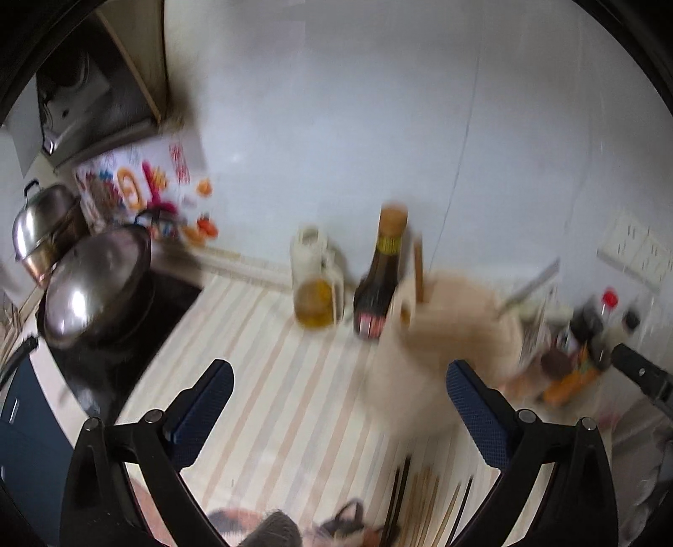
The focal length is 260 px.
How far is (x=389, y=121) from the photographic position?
0.800 ft

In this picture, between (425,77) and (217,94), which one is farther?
(217,94)

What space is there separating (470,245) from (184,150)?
0.483 metres

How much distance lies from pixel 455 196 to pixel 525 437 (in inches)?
11.51

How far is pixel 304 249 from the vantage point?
1.100 feet

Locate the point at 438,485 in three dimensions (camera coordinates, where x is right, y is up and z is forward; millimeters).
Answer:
(139, -277, 260)

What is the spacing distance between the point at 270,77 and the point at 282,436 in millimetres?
476

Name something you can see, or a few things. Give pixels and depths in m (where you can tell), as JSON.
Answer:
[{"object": "glass oil jar", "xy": [316, 286]}, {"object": "soy sauce bottle", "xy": [381, 278], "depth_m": 0.336}, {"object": "striped tabletop", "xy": [269, 379], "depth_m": 0.376}, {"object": "lidded wok", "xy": [93, 286]}]

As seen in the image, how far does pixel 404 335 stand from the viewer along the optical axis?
0.214m

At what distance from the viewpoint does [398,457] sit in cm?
29.5

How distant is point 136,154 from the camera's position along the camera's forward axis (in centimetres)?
37.2

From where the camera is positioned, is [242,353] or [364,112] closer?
[364,112]

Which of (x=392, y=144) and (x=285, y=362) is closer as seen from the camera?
(x=392, y=144)

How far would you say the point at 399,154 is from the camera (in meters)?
0.269

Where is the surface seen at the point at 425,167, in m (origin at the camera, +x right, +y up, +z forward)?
(0.103, 0.140, 0.270)

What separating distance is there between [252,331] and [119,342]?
0.882 feet

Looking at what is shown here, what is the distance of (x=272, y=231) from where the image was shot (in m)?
0.424

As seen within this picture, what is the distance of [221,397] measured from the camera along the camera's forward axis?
8.7 centimetres
